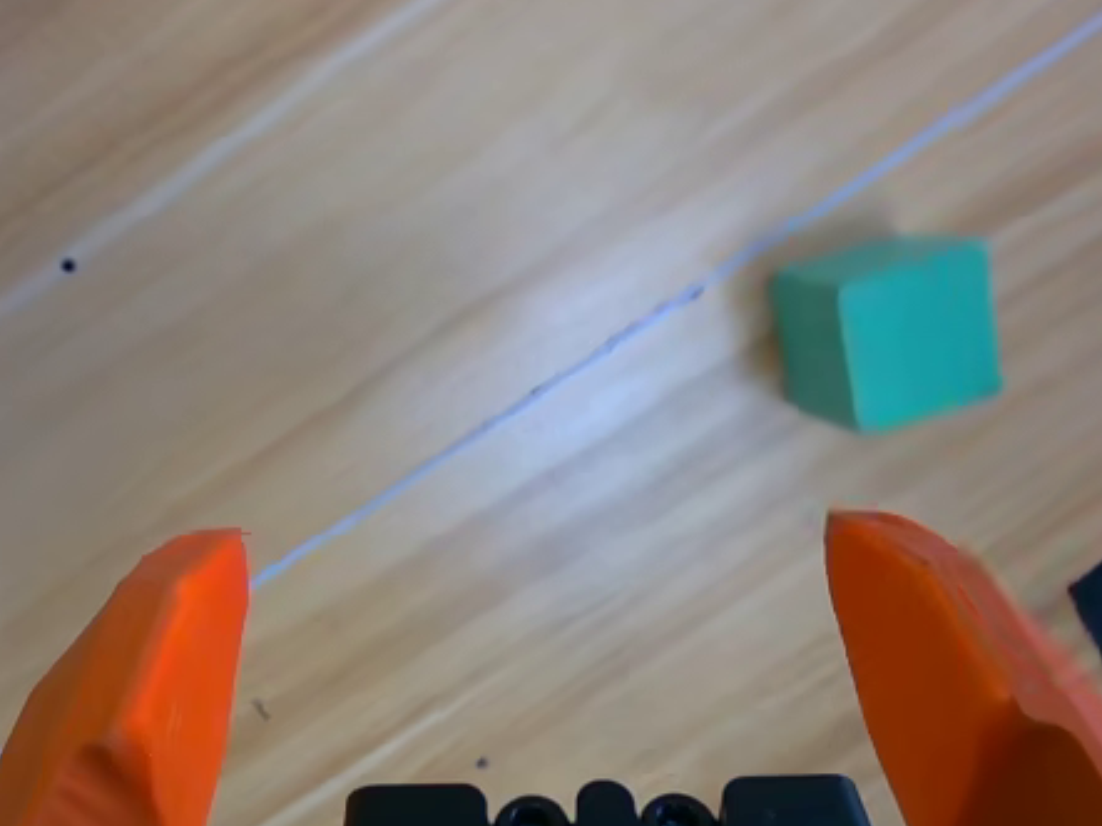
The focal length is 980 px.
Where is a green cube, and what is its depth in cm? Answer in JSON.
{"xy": [884, 334], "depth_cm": 24.1}
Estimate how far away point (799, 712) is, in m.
0.318
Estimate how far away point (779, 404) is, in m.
0.286
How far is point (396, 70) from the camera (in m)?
0.245
